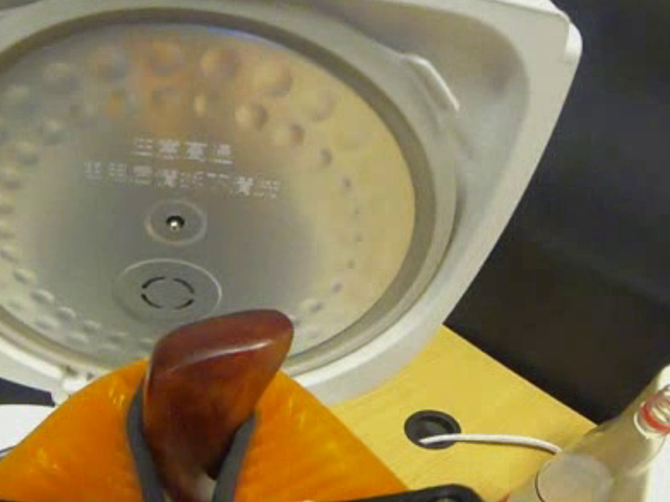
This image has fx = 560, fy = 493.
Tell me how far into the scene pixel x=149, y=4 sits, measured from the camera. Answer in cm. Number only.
10.7

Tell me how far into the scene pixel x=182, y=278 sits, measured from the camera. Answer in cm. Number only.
18.2

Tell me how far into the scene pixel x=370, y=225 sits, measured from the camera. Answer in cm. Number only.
18.0

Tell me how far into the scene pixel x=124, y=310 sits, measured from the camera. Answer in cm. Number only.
18.9

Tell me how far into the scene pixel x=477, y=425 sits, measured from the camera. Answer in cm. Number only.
49.9

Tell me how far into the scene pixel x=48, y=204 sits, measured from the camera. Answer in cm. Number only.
14.9

